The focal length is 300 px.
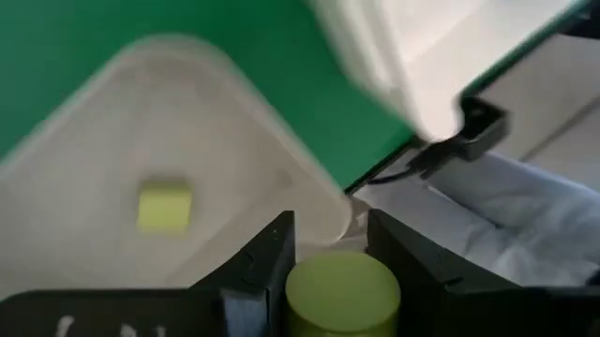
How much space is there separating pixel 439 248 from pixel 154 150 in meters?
0.188

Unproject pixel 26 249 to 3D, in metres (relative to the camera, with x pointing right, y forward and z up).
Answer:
(-0.182, 0.198, -0.052)

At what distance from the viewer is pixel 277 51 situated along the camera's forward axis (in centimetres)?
19.9

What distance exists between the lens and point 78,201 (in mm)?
199

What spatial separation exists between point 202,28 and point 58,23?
0.224ft

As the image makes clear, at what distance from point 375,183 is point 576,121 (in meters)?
2.113

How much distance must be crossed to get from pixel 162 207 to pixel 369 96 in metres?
0.178

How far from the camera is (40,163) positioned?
0.586 ft

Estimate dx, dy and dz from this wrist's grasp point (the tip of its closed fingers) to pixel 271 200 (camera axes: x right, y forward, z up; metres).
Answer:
(-0.036, 0.148, -0.006)

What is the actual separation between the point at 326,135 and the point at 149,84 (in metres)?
0.132

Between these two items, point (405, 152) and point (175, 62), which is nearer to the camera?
point (175, 62)

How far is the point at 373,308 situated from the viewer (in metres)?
0.068

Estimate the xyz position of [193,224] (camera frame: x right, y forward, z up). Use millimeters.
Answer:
(-86, 241, -42)

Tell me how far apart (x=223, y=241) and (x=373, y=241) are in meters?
0.191

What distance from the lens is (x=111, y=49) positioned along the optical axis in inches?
6.40

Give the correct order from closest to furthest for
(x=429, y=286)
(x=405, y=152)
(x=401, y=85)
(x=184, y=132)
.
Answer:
(x=429, y=286) < (x=401, y=85) < (x=184, y=132) < (x=405, y=152)

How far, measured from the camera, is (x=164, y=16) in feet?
0.540

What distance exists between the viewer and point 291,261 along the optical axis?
82mm

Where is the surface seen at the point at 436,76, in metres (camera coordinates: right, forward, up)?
(0.072, 0.162, 0.051)

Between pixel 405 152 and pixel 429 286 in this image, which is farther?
pixel 405 152

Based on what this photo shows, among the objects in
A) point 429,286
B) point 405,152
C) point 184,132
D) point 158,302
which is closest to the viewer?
point 158,302

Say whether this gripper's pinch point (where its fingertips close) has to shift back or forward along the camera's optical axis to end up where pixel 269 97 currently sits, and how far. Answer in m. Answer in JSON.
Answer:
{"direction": "forward", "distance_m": 0.104}

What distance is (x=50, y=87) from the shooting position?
0.160 meters

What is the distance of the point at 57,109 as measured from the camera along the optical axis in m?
0.167

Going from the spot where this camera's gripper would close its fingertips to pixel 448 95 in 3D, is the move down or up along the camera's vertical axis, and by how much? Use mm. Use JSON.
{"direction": "up", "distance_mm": 61}

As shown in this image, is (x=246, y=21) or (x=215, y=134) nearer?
(x=246, y=21)

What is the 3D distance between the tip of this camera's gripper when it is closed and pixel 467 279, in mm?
56
